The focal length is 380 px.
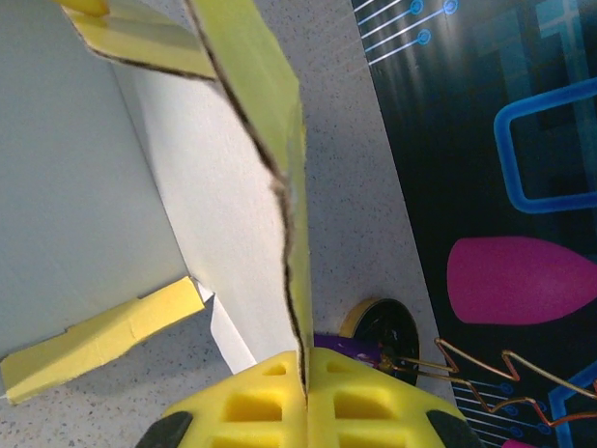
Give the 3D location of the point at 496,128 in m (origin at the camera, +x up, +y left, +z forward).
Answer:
(0.114, -0.236, 0.447)

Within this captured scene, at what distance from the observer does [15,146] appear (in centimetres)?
22.1

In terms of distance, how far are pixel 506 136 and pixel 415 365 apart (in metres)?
0.315

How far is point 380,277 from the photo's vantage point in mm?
505

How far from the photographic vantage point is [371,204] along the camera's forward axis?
1.663ft

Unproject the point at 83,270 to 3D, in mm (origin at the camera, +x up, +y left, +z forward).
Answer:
(-32, 146, 256)

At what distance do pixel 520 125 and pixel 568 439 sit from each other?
428mm

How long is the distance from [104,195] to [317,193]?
0.795 feet

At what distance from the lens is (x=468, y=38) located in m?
0.438

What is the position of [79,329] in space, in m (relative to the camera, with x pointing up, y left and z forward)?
(-0.070, 0.144, 0.246)

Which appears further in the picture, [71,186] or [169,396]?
[169,396]

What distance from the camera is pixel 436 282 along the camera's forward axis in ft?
1.861

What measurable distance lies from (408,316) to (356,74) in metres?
0.334

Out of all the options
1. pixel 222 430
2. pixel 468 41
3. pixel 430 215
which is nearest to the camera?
pixel 222 430

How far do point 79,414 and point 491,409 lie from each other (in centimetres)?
54.8

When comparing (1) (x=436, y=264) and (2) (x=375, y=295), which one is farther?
(1) (x=436, y=264)

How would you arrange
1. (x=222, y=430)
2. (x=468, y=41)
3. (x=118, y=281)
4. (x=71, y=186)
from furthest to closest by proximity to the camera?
(x=468, y=41)
(x=118, y=281)
(x=71, y=186)
(x=222, y=430)

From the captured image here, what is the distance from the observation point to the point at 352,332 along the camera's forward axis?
0.432m

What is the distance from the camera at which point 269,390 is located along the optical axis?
7.0 cm

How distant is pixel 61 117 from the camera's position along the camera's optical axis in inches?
9.03

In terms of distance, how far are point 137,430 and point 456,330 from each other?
0.460 metres

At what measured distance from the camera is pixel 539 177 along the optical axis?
43.1 cm

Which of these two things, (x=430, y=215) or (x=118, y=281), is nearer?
(x=118, y=281)
